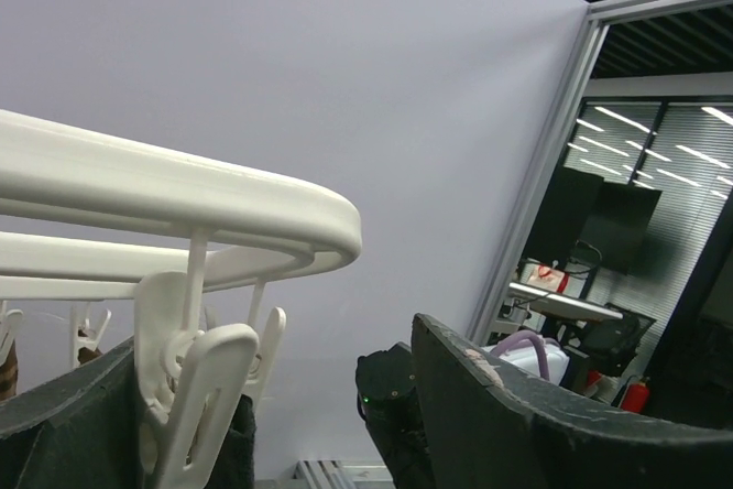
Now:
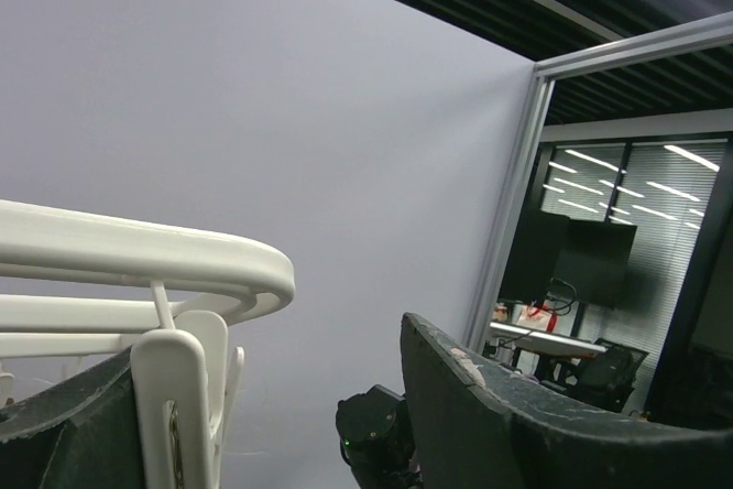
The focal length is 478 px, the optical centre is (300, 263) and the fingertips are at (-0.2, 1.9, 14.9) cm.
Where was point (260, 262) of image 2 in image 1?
[331, 216]
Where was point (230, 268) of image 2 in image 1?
[299, 222]
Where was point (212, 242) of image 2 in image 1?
[282, 189]
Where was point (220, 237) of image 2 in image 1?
[290, 182]
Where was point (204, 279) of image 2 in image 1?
[264, 233]
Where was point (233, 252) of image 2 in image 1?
[304, 202]
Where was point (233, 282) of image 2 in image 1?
[297, 238]
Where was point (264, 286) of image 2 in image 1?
[330, 245]
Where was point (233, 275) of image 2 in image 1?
[300, 231]
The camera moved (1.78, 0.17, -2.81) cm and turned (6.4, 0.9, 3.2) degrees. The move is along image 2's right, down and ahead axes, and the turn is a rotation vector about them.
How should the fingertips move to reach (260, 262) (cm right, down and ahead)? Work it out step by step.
Match in image 1: (331, 216)
Lens distortion: small
With the camera's turn undone = (331, 216) rotated by (-6.4, -0.9, -3.2) degrees = (322, 268)
Parallax in x = 322 - 260 = 62 px
Pixels from centre = 322 - 300 = 22 px
Depth = (focal length * move right - pixels from centre * move ahead) / parallax = (478 * 1.78 - 22 * (-2.81)) / 62 = (850.84 - (-61.82)) / 62 = 912.66 / 62 = 14.7 cm
Right of the camera = (x - centre x) * depth / focal length = (260 - 300) * 14.7 / 478 = -1.2 cm
Down from the camera = (y - centre y) * depth / focal length = (262 - 263) * 14.7 / 478 = 0.0 cm
Offset = (right, down, depth) - fingertips = (-1.2, 0.0, 14.7) - (-0.2, 1.9, 14.9) = (-1.0, -1.9, -0.2) cm
Between the fingers? maybe
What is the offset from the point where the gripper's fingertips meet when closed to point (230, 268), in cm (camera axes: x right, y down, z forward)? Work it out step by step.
Match in image 1: (299, 222)
Lens distortion: small
With the camera's turn undone = (299, 222) rotated by (-6.4, -0.9, -3.2) degrees = (291, 276)
Parallax in x = 291 - 230 = 61 px
Pixels from centre = 291 - 300 = -9 px
Depth = (focal length * move right - pixels from centre * move ahead) / parallax = (478 * 1.78 - (-9) * (-2.81)) / 61 = (850.84 - 25.29) / 61 = 825.55 / 61 = 13.5 cm
Right of the camera = (x - centre x) * depth / focal length = (230 - 300) * 13.5 / 478 = -2.0 cm
Down from the camera = (y - centre y) * depth / focal length = (268 - 263) * 13.5 / 478 = 0.1 cm
Offset = (right, down, depth) - fingertips = (-2.0, 0.1, 13.5) - (-0.2, 1.9, 14.9) = (-1.8, -1.8, -1.4) cm
Between the fingers? no
